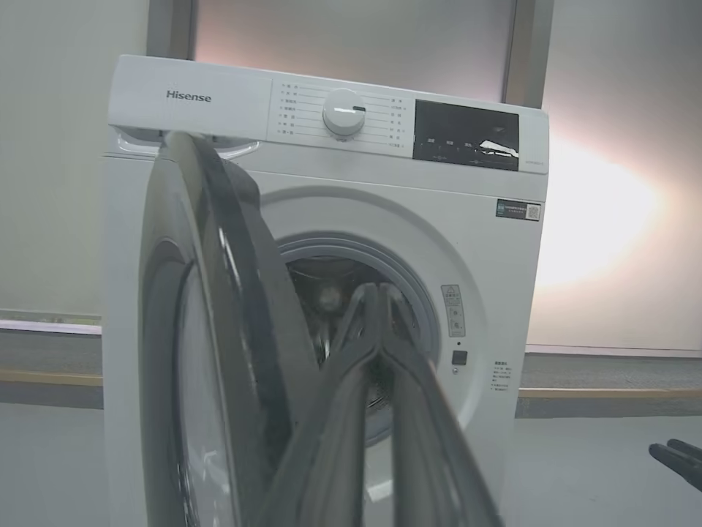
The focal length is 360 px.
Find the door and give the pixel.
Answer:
(229, 293)

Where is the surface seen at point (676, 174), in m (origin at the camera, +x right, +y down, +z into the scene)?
(1.177, -0.322, 1.179)

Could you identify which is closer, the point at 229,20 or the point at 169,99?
the point at 169,99

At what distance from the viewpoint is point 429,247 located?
50.2 centimetres

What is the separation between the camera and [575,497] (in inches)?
33.96

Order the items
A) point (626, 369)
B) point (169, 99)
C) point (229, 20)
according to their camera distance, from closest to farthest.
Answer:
point (169, 99), point (229, 20), point (626, 369)

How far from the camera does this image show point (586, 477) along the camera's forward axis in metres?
0.925

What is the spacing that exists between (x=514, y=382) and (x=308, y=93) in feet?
1.615

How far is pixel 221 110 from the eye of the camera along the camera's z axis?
46.0cm

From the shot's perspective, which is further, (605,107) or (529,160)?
(605,107)

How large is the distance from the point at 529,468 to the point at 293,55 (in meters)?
1.351

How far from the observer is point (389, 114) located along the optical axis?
460 millimetres

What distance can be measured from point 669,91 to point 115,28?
5.835 feet

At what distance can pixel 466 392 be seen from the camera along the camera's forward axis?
1.756ft

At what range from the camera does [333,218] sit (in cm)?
49.2

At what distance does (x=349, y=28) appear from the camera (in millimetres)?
1060

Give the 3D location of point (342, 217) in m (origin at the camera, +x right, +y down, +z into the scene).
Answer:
(-0.012, -0.061, 0.492)

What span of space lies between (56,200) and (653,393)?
2061 millimetres
